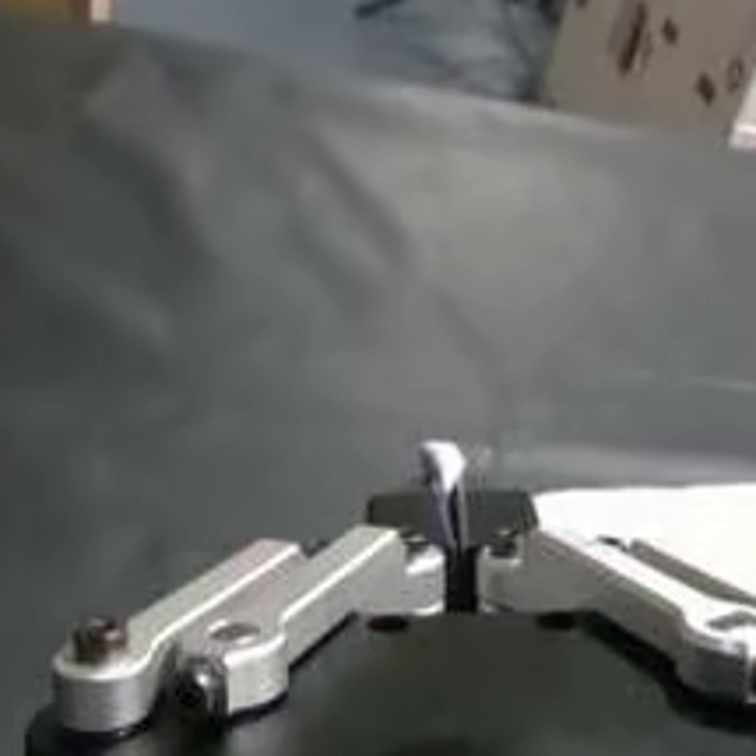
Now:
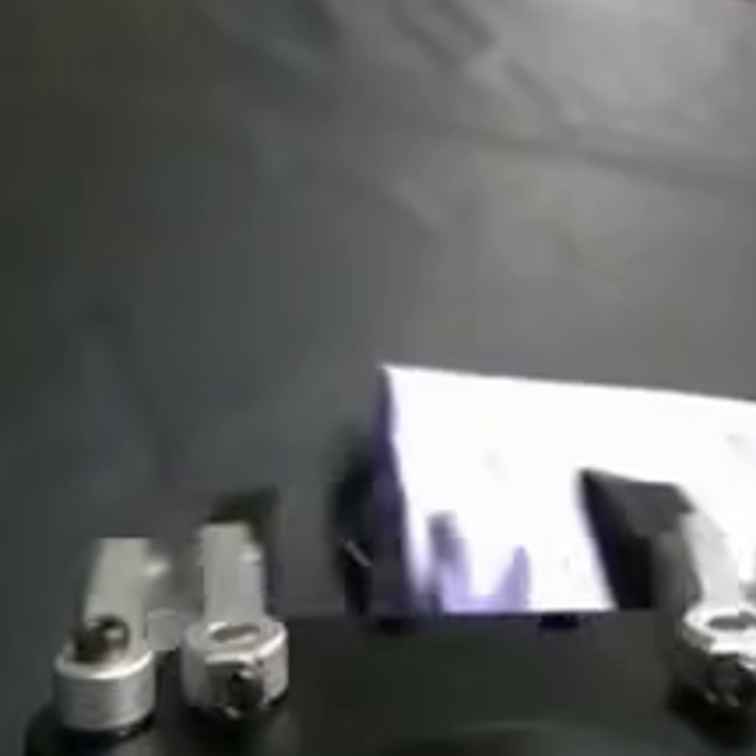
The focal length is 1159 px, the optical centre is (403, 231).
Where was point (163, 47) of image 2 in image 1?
out of view
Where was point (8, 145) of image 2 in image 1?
out of view
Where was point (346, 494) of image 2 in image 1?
out of view
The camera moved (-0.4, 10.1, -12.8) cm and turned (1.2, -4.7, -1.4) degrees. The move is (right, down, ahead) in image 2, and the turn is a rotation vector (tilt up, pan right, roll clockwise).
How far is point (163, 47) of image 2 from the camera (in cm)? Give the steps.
Same point in image 1: out of view, so can't triangulate
Estimated depth: about 45.6 cm
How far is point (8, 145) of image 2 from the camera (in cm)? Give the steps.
Same point in image 1: out of view, so can't triangulate
Estimated depth: about 38.3 cm
